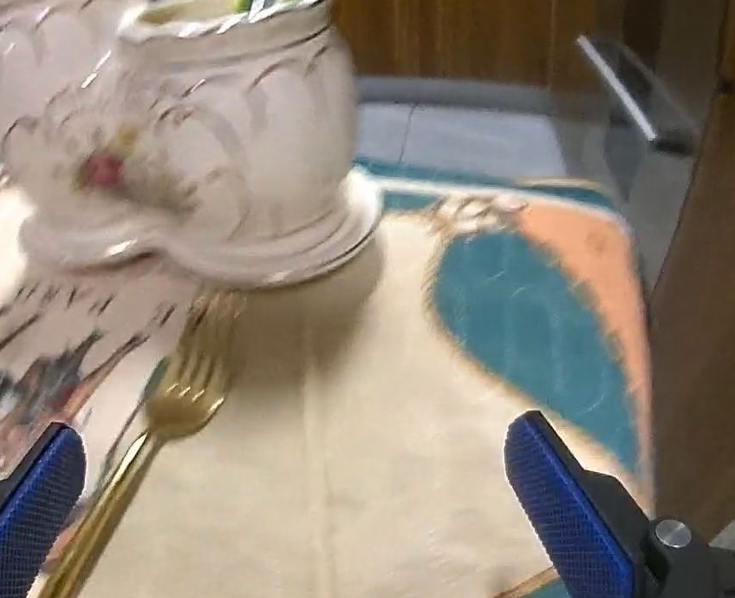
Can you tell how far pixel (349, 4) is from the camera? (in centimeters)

~141.9 cm.

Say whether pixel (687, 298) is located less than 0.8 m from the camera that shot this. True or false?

True.

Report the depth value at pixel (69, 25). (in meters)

~0.156 m.

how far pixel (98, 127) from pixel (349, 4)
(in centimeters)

~148.3 cm.

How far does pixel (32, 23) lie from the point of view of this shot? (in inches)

~5.9 in.

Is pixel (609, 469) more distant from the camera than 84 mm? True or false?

True.

